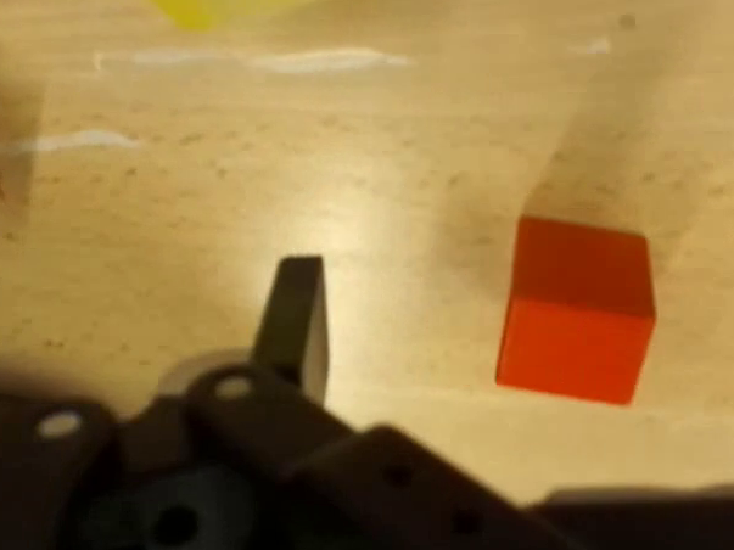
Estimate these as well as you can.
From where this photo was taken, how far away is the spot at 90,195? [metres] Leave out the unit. 0.257
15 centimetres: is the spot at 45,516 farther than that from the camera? No
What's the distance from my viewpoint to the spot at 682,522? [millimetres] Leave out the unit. 89
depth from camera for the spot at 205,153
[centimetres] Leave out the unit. 23.9
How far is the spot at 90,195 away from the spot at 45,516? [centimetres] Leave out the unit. 18.0
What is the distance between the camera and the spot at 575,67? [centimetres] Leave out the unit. 20.2
